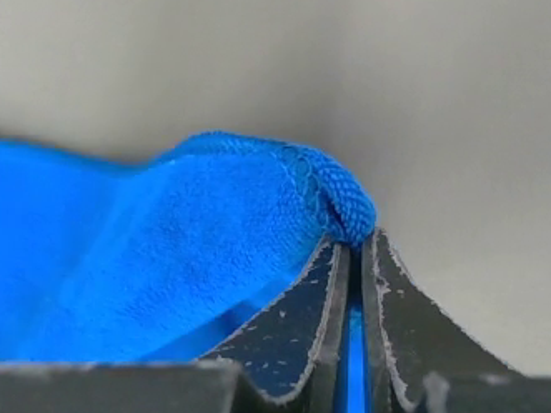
how far away is the surface at (200,237) from the surface at (262,232)
Answer:
roughly 0.031 metres
When you look at this photo, can you tell me which of the two, the surface at (197,292) or the surface at (7,37), is positioned farther away from the camera that took it?
Answer:
the surface at (7,37)
Is the surface at (262,232) nearer the camera than the surface at (308,112), or is it the reverse?
Answer:
the surface at (262,232)
